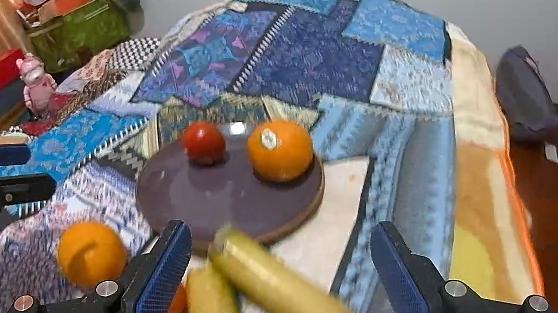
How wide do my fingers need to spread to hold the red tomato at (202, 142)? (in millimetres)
approximately 44mm
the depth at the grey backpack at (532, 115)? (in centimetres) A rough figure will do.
approximately 102cm
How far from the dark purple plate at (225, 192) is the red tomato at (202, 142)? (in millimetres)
approximately 61mm
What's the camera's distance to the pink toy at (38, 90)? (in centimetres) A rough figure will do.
approximately 82cm
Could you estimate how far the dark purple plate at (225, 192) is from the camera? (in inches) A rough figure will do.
approximately 12in
